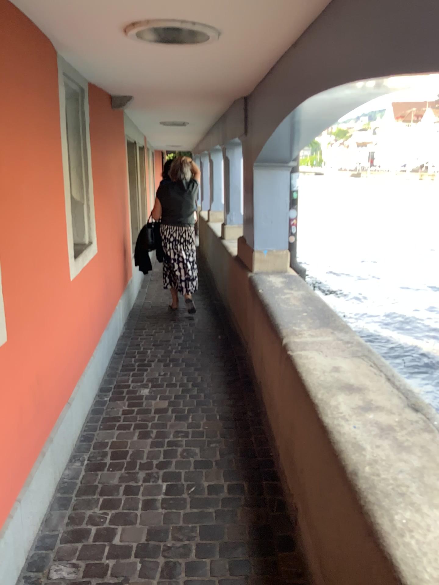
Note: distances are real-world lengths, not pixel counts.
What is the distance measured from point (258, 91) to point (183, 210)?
2.04 meters

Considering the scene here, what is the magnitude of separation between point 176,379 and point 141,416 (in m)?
0.57

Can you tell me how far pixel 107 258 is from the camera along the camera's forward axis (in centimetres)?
395

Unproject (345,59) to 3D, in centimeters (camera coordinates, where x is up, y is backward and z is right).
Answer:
(69, -146, 39)

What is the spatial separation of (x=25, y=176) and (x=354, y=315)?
186cm

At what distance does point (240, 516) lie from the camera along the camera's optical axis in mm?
2072

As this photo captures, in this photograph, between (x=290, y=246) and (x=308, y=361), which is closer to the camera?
(x=308, y=361)

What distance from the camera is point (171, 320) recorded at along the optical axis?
4.84m

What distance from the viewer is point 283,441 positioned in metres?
2.18

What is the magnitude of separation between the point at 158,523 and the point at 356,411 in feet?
3.31

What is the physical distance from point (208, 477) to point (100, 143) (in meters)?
2.40

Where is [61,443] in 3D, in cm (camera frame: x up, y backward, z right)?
(-76, -232, -76)

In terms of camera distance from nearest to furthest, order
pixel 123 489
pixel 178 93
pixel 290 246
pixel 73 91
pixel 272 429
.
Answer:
pixel 123 489
pixel 272 429
pixel 73 91
pixel 178 93
pixel 290 246

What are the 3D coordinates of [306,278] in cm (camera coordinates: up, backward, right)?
(5, -360, 66)

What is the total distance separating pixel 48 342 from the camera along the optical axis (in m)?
2.15

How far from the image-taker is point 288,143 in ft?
9.59

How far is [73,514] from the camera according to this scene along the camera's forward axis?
2.08 m

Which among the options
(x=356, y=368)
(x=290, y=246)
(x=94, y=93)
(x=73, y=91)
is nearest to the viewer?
(x=356, y=368)

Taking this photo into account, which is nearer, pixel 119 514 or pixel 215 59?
pixel 119 514

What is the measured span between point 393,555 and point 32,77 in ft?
6.45

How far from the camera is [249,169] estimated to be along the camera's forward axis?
366 cm

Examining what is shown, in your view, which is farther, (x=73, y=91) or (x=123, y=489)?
(x=73, y=91)

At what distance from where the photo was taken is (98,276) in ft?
11.4
